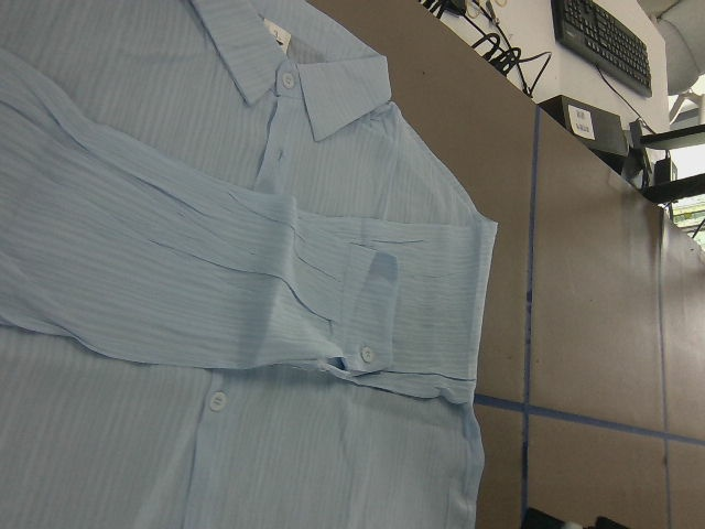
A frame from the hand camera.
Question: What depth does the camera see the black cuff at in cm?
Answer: I can't see the black cuff here.

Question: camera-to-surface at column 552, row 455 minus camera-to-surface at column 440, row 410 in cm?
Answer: 11.9 cm

